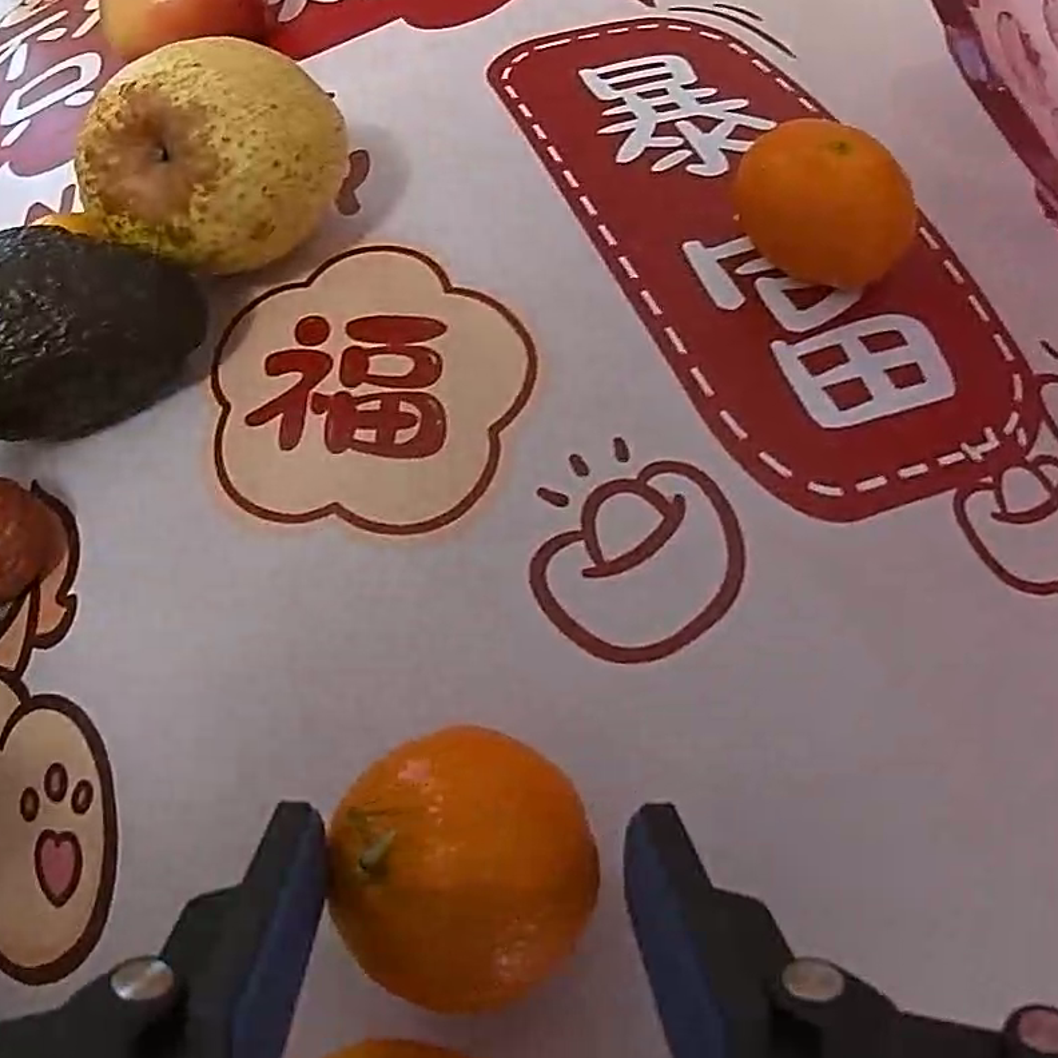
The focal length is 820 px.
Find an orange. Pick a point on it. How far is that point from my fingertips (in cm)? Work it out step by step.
Where the fingertips would meet: pixel (480, 835), depth ≈ 12.9 cm
Orange: pixel (460, 839), depth ≈ 9.8 cm
Ahead = object depth − fingertip depth = 9.8 − 12.9 = -3.1 cm
Right of the fingertips ≈ -0.3 cm
Down from the fingertips ≈ -0.8 cm
Total distance = √(ahead² + right² + down²) = √((-3.1)² + (-0.3)² + (-0.8)²) = 3.2 cm
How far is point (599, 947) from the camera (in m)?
0.136
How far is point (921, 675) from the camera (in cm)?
14.3
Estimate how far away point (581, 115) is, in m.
0.216
